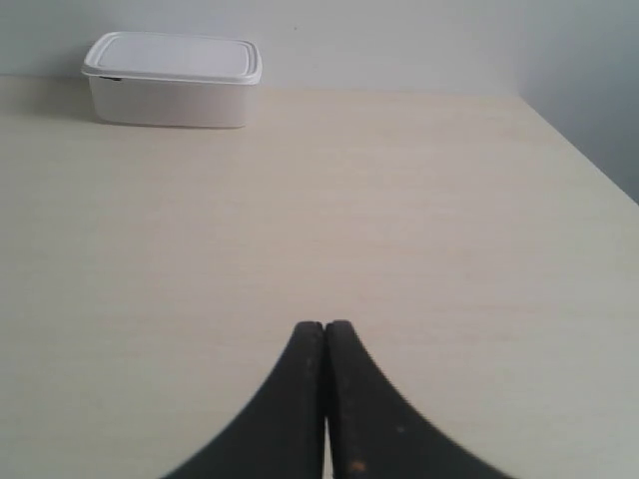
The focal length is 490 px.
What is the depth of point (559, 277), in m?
0.420
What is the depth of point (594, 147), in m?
0.814
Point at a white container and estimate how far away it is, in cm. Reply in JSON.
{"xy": [152, 79], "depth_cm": 51.4}
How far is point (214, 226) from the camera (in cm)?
42.8
